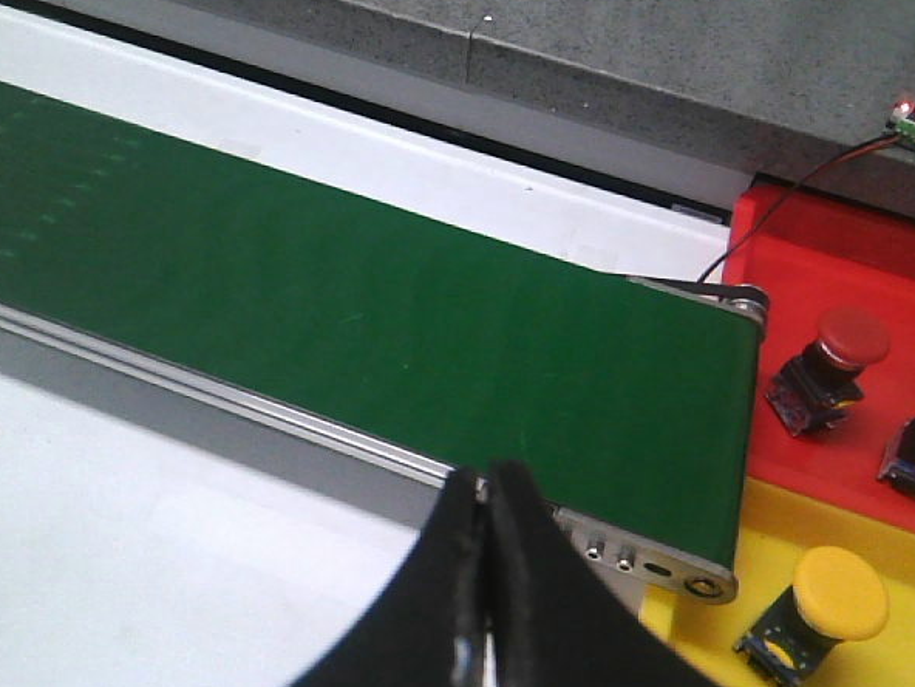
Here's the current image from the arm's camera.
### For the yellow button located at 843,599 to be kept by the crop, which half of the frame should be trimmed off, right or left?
left

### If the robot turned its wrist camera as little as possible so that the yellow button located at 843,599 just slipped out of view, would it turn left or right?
left

